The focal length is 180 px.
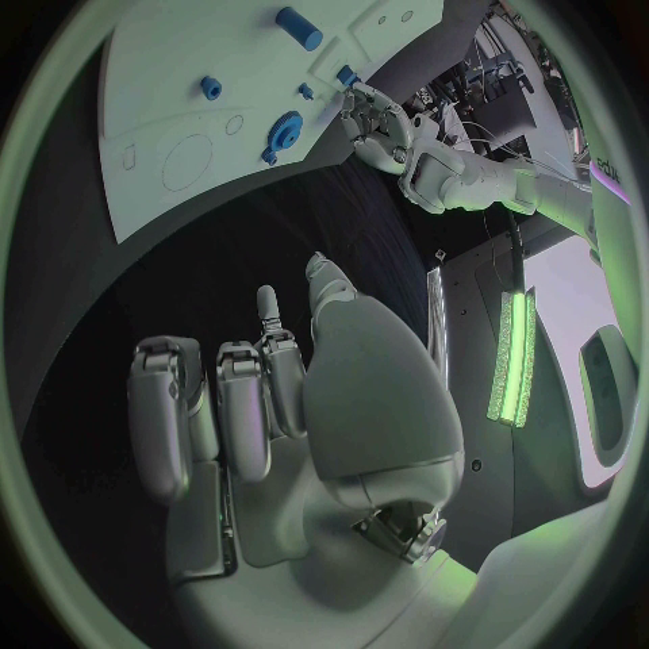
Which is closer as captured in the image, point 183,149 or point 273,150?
point 183,149

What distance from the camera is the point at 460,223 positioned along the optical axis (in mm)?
2209

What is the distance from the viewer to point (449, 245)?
8.076 ft

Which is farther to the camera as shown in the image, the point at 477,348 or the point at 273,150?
the point at 477,348

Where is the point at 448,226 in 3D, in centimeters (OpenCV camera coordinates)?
(206.5, -125.6, 234.3)

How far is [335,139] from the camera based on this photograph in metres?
0.424

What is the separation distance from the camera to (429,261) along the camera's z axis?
2.759 meters

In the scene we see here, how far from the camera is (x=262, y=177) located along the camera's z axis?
0.333m

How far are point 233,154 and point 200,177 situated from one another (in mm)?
50

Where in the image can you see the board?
(162,135)

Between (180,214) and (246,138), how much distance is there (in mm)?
129

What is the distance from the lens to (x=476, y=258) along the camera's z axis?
2.052 meters

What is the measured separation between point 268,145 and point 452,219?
10.413ft

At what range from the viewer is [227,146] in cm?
16.7

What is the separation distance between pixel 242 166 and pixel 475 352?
2079 mm

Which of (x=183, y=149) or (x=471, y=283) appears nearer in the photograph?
(x=183, y=149)

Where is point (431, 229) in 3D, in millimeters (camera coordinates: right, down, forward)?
(1836, -1243, 2498)

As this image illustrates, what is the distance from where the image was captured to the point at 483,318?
1.517 m
